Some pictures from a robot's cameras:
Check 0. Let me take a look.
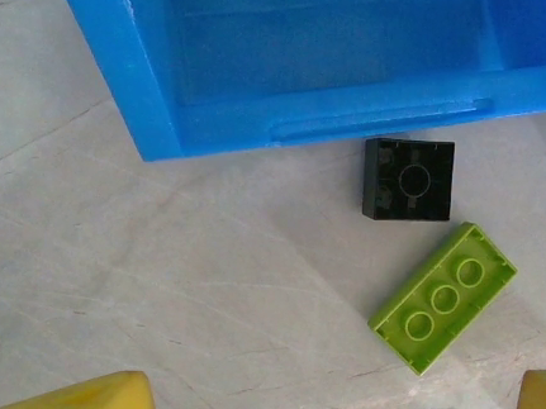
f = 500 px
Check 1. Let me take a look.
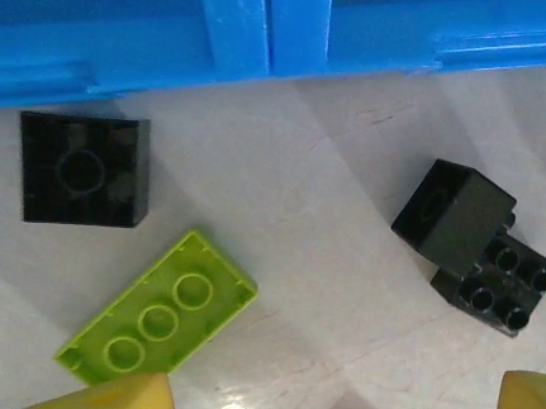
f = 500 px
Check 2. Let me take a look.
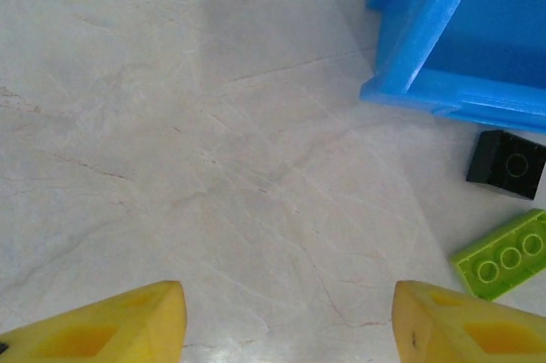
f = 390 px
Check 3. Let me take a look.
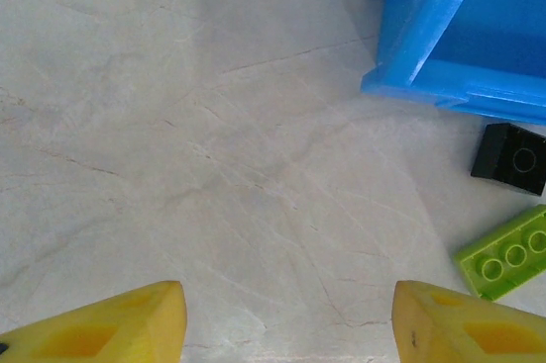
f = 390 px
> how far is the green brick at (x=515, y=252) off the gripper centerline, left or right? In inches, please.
right 5.3
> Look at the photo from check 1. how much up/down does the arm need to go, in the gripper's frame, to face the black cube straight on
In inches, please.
up 0.8
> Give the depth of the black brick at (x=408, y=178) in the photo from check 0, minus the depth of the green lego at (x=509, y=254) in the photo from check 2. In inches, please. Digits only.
-1.4
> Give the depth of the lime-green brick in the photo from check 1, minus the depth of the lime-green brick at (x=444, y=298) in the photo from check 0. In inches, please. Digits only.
-2.1
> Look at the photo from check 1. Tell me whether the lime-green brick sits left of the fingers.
Yes.
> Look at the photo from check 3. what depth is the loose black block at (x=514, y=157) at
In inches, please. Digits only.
8.2
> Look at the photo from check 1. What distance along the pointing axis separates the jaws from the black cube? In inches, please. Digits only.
2.6
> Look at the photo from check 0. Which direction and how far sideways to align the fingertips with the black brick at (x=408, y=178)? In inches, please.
right 1.2
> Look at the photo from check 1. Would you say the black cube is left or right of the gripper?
left
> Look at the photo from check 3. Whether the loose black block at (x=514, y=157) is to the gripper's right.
Yes.
